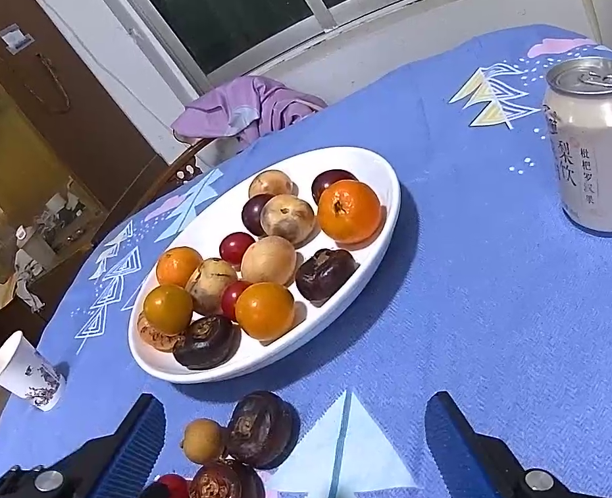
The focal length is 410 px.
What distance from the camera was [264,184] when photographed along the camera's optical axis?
384 mm

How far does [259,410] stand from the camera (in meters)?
0.209

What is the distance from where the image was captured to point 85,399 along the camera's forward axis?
36.0 centimetres

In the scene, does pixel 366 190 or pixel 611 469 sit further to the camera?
pixel 366 190

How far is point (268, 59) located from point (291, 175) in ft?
3.844

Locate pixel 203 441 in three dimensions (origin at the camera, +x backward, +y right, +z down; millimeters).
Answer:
(-214, -60, 112)

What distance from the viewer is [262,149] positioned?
1.814 feet

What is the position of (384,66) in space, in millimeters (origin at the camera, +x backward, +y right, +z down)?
(-1237, 260, -611)

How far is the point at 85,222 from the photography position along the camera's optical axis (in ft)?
4.240

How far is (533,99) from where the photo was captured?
32.6 centimetres

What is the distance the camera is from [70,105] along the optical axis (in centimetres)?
115.7

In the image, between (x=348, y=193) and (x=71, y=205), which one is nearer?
(x=348, y=193)

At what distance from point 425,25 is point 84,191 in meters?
1.211

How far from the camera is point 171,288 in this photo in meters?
0.281

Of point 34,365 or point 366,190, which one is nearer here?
point 366,190

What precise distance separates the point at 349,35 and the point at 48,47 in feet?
3.440

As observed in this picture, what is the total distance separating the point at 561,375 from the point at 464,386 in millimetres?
50

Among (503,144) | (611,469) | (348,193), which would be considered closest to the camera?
(611,469)

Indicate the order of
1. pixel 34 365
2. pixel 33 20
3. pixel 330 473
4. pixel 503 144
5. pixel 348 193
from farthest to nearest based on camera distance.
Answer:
pixel 33 20 > pixel 34 365 > pixel 503 144 > pixel 348 193 > pixel 330 473

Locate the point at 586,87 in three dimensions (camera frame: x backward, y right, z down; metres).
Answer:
(-0.157, 0.140, -0.086)

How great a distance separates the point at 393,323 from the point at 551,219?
12.5cm

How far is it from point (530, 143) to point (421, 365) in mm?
210

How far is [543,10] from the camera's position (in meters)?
0.989
